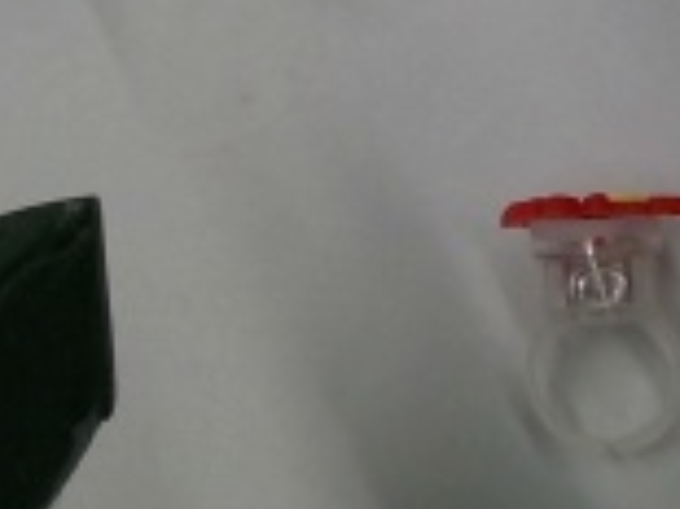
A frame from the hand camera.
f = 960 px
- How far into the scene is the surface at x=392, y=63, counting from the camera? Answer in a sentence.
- The depth of the surface at x=392, y=63 is 145 millimetres.
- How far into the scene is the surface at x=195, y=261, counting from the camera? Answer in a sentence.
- The depth of the surface at x=195, y=261 is 146 millimetres.
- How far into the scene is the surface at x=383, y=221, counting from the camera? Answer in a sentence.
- The depth of the surface at x=383, y=221 is 138 millimetres.
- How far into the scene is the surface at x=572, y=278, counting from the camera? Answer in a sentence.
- The depth of the surface at x=572, y=278 is 126 millimetres.
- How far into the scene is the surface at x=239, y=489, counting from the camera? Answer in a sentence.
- The depth of the surface at x=239, y=489 is 134 millimetres.
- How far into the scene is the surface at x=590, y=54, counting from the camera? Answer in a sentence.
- The depth of the surface at x=590, y=54 is 134 millimetres.
